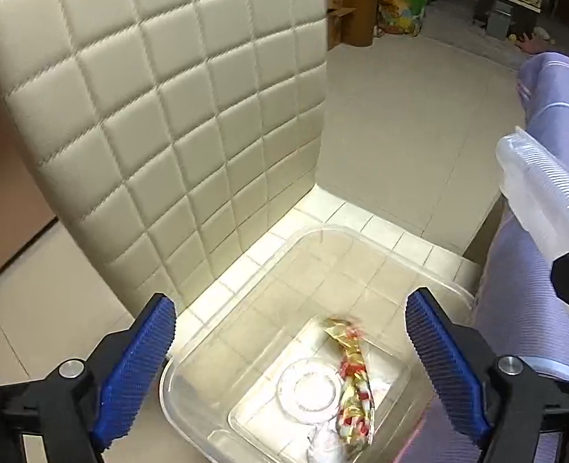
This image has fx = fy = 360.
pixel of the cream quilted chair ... (161,83)
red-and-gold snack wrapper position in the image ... (351,379)
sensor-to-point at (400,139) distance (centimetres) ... 148
